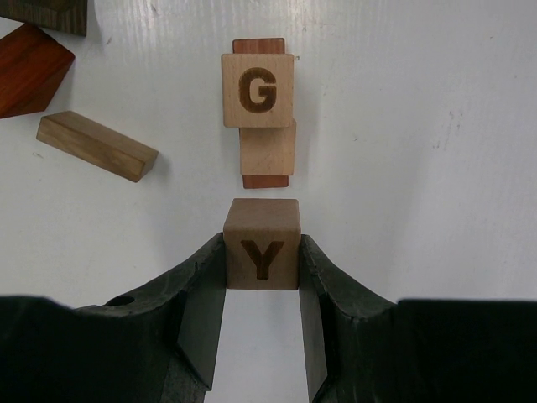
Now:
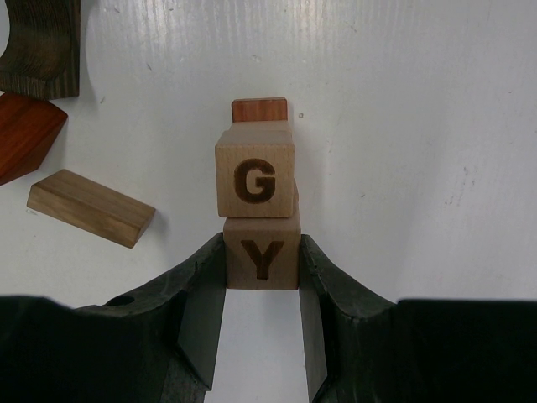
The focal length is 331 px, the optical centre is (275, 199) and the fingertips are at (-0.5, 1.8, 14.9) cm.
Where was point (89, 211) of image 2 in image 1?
[96, 144]
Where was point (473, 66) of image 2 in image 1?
[456, 11]
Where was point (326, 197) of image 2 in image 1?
[321, 140]
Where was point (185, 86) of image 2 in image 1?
[188, 29]
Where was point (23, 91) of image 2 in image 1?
[35, 21]
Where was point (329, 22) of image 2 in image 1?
out of view
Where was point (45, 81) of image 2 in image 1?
[57, 11]
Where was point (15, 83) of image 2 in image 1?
[28, 12]
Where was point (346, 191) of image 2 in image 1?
[340, 134]
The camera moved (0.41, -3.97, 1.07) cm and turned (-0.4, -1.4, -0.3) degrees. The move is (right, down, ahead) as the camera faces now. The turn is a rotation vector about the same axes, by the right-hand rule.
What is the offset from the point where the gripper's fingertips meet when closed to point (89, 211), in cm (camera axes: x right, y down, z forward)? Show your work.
Same point in image 1: (96, 144)
Lens distortion: small
With the camera's turn undone = (96, 144) rotated by (0.4, 1.4, 0.3) degrees = (106, 141)
Shift in y = 141 - 211 = -70 px
Pixels from centre = 141 - 199 = -58 px
Depth = (focal length * move down - pixels from centre * move ahead) / shift = (331 * (-3.97) - (-58) * 1.07) / (-70) = (-1314.07 - (-62.06)) / (-70) = -1252.01 / (-70) = 17.9 cm
Right of the camera ≈ -10.2 cm
Down from the camera ≈ 0.7 cm
Offset = (right, down, depth) - fingertips = (-10.2, 0.7, 17.9) - (-0.5, 1.8, 14.9) = (-9.7, -1.1, 3.0) cm
Between the fingers? no
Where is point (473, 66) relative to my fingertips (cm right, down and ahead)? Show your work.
Same point in image 1: (456, 11)
Lens distortion: small
With the camera's turn undone = (456, 11) rotated by (0.4, 1.4, 0.3) degrees = (468, 6)
Shift in y = 6 - 66 = -60 px
Pixels from centre = 6 - 199 = -193 px
Depth = (focal length * move down - pixels from centre * move ahead) / shift = (331 * (-3.97) - (-193) * 1.07) / (-60) = (-1314.07 - (-206.51)) / (-60) = -1107.56 / (-60) = 18.5 cm
Right of the camera ≈ 11.2 cm
Down from the camera ≈ -7.5 cm
Offset = (right, down, depth) - fingertips = (11.2, -7.5, 18.5) - (-0.5, 1.8, 14.9) = (11.7, -9.3, 3.6) cm
Between the fingers? no
